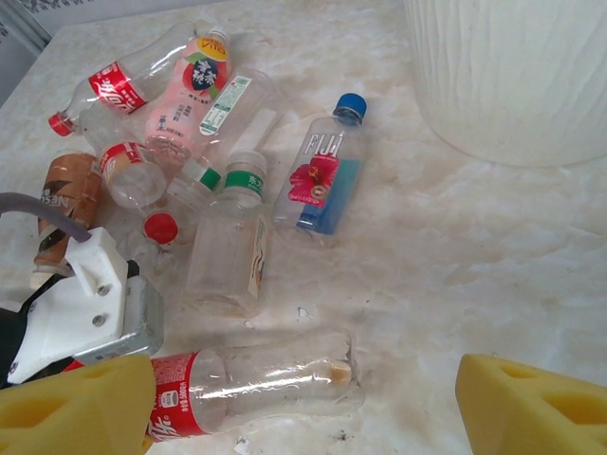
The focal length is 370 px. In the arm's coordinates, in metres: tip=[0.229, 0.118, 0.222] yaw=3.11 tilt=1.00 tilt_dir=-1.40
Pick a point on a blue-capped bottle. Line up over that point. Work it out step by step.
Blue-capped bottle: at (317, 190)
Where the gripper would land: (390, 416)
Offset right in the image ≈ -0.035 m
Offset up in the image ≈ 0.168 m
Image right, in the arm's axes = (cos(yaw), sin(yaw)) = (cos(3.11), sin(3.11)) = (-1.000, 0.032)
Image up, in the arm's axes = (-sin(yaw), cos(yaw)) = (-0.032, -1.000)
Move = offset right * image right + offset up * image up = -0.035 * (-1.000, 0.032) + 0.168 * (-0.032, -1.000) = (0.030, -0.169) m
Goal = tip + move = (0.229, 0.118) + (0.030, -0.169) = (0.259, -0.051) m
Length of the move = sqrt(0.030^2 + (-0.169)^2) = 0.172 m
Lined up already (within 0.02 m)? 0.172 >= 0.02, so no
